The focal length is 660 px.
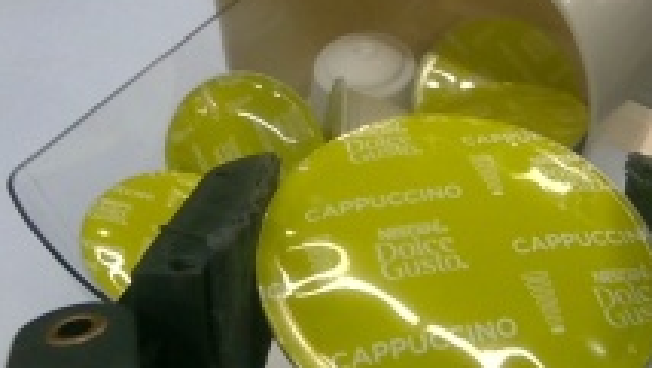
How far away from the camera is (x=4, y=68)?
477 millimetres

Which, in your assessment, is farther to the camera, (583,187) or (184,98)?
(184,98)

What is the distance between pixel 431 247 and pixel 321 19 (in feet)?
0.596

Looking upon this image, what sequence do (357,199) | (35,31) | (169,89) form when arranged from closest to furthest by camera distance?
(357,199) < (169,89) < (35,31)

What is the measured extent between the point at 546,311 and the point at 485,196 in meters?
0.019

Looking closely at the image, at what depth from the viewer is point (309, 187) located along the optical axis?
3.73 inches

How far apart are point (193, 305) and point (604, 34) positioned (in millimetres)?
123

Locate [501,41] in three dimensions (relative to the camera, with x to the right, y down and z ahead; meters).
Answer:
(0.058, -0.047, 0.213)

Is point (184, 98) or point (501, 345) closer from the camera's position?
point (501, 345)

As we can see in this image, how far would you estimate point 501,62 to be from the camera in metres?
0.211

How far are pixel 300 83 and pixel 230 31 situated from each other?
0.120 ft

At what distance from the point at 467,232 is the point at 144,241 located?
118 millimetres

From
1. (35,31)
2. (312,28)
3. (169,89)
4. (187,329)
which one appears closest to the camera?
(187,329)

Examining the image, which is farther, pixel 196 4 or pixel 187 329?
pixel 196 4

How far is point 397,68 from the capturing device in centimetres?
23.1

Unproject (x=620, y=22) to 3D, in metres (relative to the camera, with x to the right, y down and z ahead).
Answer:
(0.073, -0.040, 0.157)

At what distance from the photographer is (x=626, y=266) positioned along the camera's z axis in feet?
0.274

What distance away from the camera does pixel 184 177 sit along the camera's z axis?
205 millimetres

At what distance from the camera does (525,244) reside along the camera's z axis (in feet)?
0.283

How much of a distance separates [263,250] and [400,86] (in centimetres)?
15.0

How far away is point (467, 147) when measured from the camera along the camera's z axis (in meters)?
0.098

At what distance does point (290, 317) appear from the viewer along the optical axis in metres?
0.083

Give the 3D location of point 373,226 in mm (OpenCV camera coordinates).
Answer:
(7, 6, 89)
